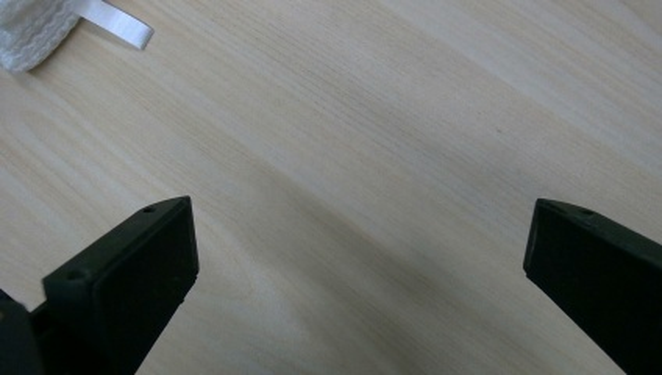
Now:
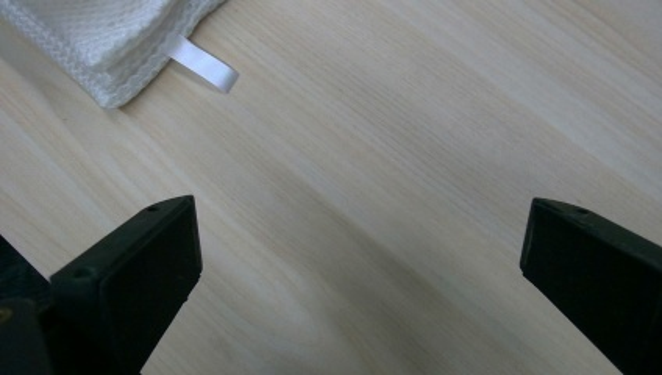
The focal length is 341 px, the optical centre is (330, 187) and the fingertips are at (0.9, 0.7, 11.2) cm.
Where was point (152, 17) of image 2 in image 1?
out of view
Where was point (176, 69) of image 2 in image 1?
[88, 29]
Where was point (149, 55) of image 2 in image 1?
[53, 12]
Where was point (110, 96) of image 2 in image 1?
[13, 57]
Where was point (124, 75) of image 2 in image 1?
[26, 34]
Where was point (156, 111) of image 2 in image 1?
[70, 74]
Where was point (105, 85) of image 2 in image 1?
[5, 44]
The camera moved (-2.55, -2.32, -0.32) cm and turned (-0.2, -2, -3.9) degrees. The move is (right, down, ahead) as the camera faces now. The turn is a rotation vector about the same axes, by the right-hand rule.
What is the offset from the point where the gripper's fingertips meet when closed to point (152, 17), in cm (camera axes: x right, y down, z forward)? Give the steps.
In image 1: out of view, so can't triangulate
Estimated depth ~ 13.9 cm
Right of the camera ~ -7.4 cm
Down from the camera ~ -7.0 cm
Offset = (right, down, depth) - fingertips = (-7.4, -7.0, 13.9) - (0.9, 0.7, 11.2) = (-8.3, -7.7, 2.7) cm
Between the fingers? no
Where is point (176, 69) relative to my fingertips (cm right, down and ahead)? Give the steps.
In image 1: (88, 29)
Lens distortion: small
Without the rotation = (88, 29) rotated by (0.2, 2, 3.9) degrees = (116, 16)
Disparity in x = 116 - 176 = -60 px
Pixels from centre = 116 - 330 = -214 px
Depth = (focal length * move right - pixels from centre * move ahead) / disparity = (341 * (-2.55) - (-214) * (-0.32)) / (-60) = (-869.55 - 68.48) / (-60) = -938.03 / (-60) = 15.6 cm
Right of the camera = (x - centre x) * depth / focal length = (176 - 330) * 15.6 / 341 = -7.0 cm
Down from the camera = (y - centre y) * depth / focal length = (69 - 187) * 15.6 / 341 = -5.4 cm
Offset = (right, down, depth) - fingertips = (-7.0, -5.4, 15.6) - (0.9, 0.7, 11.2) = (-7.9, -6.1, 4.4) cm
Between the fingers? no
